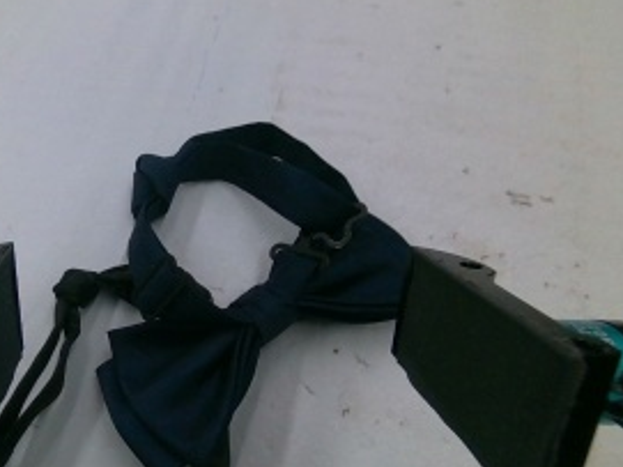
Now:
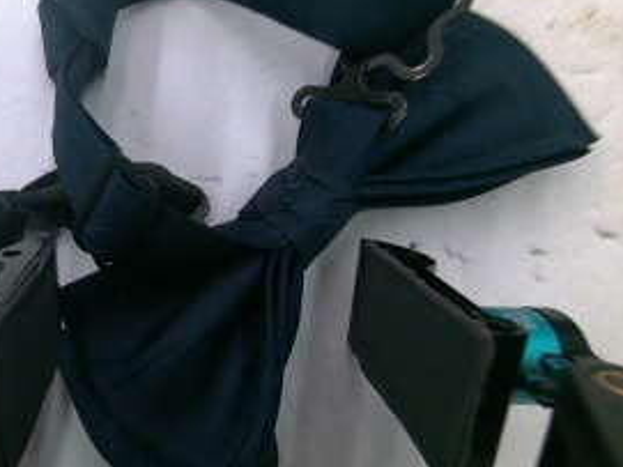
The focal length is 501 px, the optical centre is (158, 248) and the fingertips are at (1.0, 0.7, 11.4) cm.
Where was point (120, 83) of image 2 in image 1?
[172, 224]
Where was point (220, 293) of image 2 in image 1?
[206, 342]
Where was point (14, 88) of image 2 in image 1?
[107, 215]
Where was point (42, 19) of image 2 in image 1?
[135, 180]
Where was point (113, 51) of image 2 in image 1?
[172, 205]
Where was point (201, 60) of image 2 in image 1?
[223, 221]
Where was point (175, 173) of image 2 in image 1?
[197, 280]
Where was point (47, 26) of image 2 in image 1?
[137, 184]
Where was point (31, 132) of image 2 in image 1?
[112, 241]
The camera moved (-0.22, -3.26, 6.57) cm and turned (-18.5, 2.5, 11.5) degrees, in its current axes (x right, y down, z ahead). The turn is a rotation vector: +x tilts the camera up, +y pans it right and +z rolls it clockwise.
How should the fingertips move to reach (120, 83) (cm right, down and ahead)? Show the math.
In image 1: (172, 224)
Lens distortion: small
With the camera's turn undone = (172, 224) rotated by (18.5, -2.5, -11.5) degrees = (128, 54)
Shift in y = 54 - 83 = -29 px
Pixels from centre = 54 - 248 = -194 px
Depth = (focal length * move down - pixels from centre * move ahead) / shift = (501 * (-3.26) - (-194) * 6.57) / (-29) = (-1633.26 - (-1274.58)) / (-29) = -358.68 / (-29) = 12.4 cm
Right of the camera = (x - centre x) * depth / focal length = (120 - 158) * 12.4 / 501 = -0.9 cm
Down from the camera = (y - centre y) * depth / focal length = (83 - 248) * 12.4 / 501 = -4.1 cm
Offset = (right, down, depth) - fingertips = (-0.9, -4.1, 12.4) - (1.0, 0.7, 11.4) = (-1.9, -4.8, 1.0) cm
Between the fingers? no
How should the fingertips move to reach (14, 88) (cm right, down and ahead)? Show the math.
In image 1: (107, 215)
Lens distortion: small
With the camera's turn undone = (107, 215) rotated by (18.5, -2.5, -11.5) degrees = (57, 58)
Shift in x = 57 - 14 = 43 px
Pixels from centre = 57 - 158 = -101 px
Depth = (focal length * move right - pixels from centre * move ahead) / shift = (501 * (-0.22) - (-101) * 6.57) / 43 = (-110.22 - (-663.57)) / 43 = 553.35 / 43 = 12.9 cm
Right of the camera = (x - centre x) * depth / focal length = (14 - 158) * 12.9 / 501 = -3.7 cm
Down from the camera = (y - centre y) * depth / focal length = (88 - 248) * 12.9 / 501 = -4.1 cm
Offset = (right, down, depth) - fingertips = (-3.7, -4.1, 12.9) - (1.0, 0.7, 11.4) = (-4.7, -4.8, 1.5) cm
Between the fingers? no
